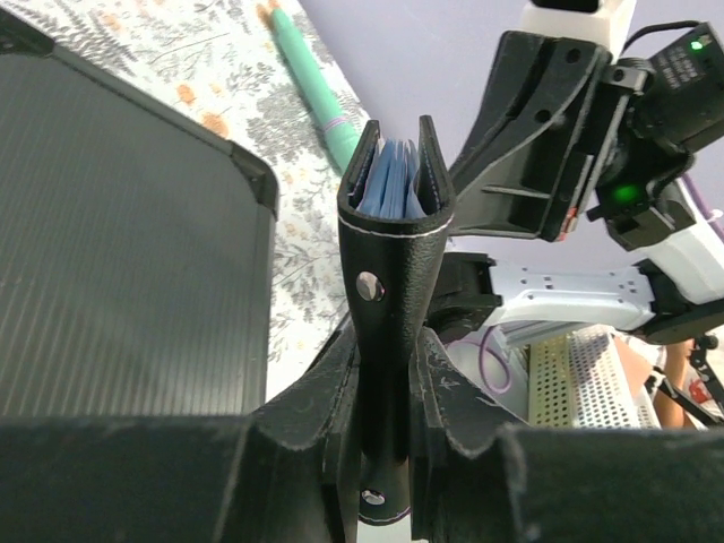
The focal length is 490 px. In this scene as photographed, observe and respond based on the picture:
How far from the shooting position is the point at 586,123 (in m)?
0.254

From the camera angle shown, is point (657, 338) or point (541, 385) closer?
point (657, 338)

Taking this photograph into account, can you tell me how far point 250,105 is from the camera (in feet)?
1.837

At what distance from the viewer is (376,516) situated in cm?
12.9

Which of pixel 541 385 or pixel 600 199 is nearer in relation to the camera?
pixel 600 199

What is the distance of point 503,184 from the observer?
24.7 centimetres

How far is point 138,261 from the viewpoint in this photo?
0.876ft

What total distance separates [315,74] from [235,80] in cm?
12.5

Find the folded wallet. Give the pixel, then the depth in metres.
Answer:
(395, 243), 0.093 metres

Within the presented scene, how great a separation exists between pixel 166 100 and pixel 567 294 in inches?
17.60

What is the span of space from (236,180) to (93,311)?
0.455ft

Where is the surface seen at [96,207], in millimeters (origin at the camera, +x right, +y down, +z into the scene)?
(-138, -33, 262)

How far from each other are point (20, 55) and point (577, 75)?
0.283 meters

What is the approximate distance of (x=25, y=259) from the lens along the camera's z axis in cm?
22.8

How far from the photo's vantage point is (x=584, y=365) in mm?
831

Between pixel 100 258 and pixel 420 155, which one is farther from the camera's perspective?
pixel 100 258

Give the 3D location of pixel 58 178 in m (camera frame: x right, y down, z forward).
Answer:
(-0.152, -0.047, 0.253)

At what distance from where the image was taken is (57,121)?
264 millimetres
